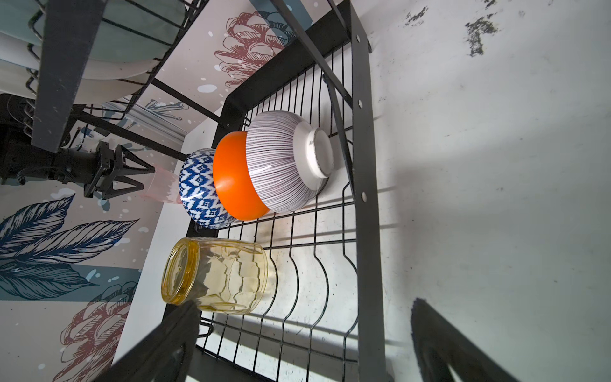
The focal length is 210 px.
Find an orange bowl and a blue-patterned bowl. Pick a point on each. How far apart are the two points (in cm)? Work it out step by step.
Orange bowl: at (240, 201), depth ≈ 24.7 cm
Blue-patterned bowl: at (202, 204), depth ≈ 28.3 cm
Gap across the image ≈ 6.2 cm
Depth gap = 28.3 - 24.7 = 3.6 cm
Total distance = √(gap across the image² + depth gap²) = √(6.2² + 3.6²) = 7.2 cm
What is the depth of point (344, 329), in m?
0.205
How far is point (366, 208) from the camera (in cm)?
18.0
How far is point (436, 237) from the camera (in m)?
0.184
